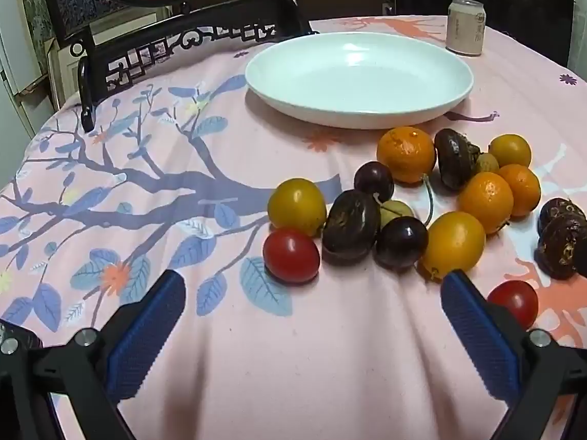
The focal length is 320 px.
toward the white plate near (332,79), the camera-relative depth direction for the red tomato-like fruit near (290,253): farther
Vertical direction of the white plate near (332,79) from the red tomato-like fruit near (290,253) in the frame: up
